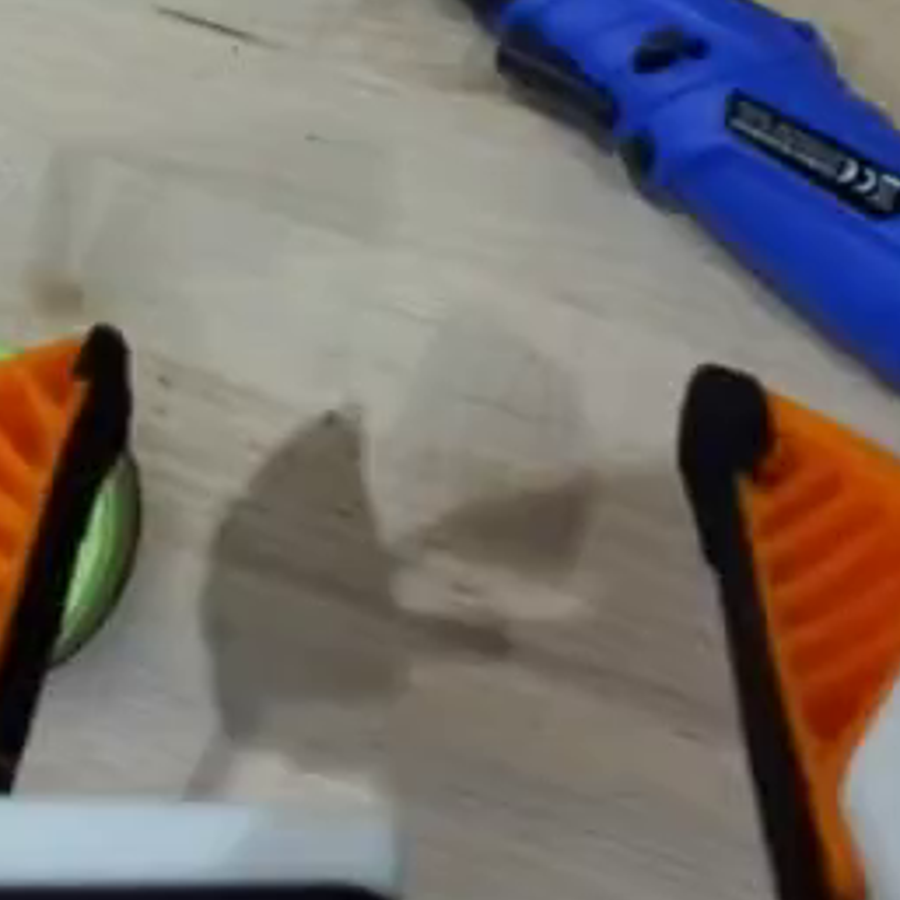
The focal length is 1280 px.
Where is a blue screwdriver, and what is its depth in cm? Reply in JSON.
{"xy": [705, 89], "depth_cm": 29.3}
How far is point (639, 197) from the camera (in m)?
0.33
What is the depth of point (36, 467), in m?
0.18
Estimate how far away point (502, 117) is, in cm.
33.9
